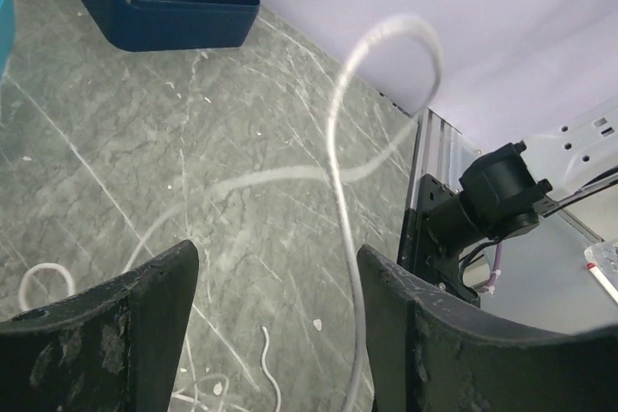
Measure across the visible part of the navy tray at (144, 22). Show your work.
Physical span ~ 17.5 cm
Edges: (97, 24), (251, 24)
Apparent span = 251 - 97 = 154 px
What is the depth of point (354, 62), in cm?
66.4
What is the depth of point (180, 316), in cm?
12.6
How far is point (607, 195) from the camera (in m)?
0.813
